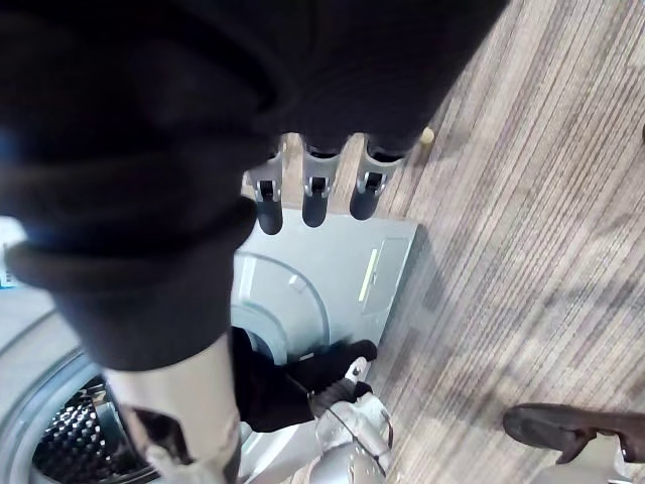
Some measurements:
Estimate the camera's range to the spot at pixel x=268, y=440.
49.7 centimetres.

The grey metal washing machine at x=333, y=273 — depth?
43.2 centimetres.

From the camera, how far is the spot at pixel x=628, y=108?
37.5 centimetres.

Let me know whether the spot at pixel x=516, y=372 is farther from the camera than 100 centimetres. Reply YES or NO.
NO.

